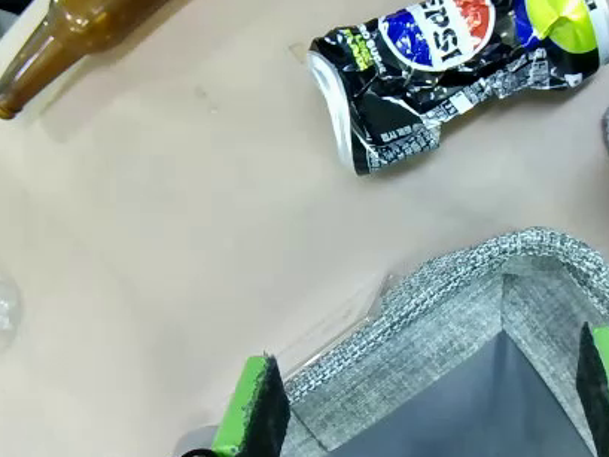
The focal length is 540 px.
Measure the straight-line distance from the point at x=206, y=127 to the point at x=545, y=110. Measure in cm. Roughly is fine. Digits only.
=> 17
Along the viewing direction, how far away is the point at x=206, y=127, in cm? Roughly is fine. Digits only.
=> 28
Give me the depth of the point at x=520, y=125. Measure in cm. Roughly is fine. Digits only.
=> 23
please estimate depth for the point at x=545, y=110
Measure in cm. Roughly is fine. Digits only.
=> 23
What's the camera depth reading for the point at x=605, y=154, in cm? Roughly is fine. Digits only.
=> 22
